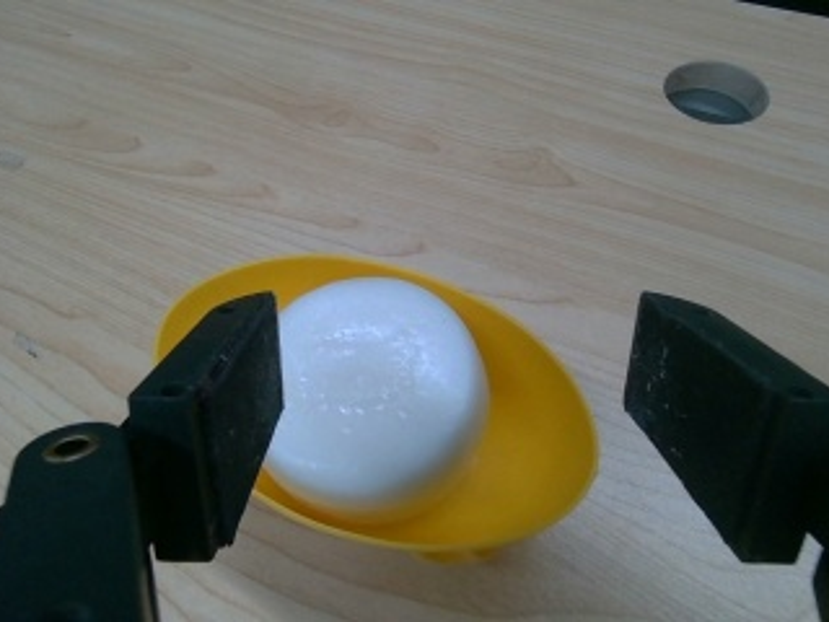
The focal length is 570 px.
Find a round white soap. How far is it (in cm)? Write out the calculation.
Location: (379, 426)
Edges: (368, 520), (391, 280)
Size in pixels = √((391 - 368)² + (520 - 280)²) = 241 px
Real size ≈ 6.4 cm
Distance = focal length × real size / size in pixels = 570 × 6.4 / 241 = 15.1 cm
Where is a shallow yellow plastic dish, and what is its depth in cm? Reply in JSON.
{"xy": [524, 485], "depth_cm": 14.8}
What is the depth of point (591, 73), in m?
0.30
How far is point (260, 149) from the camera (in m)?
0.29
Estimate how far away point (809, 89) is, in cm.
28.4
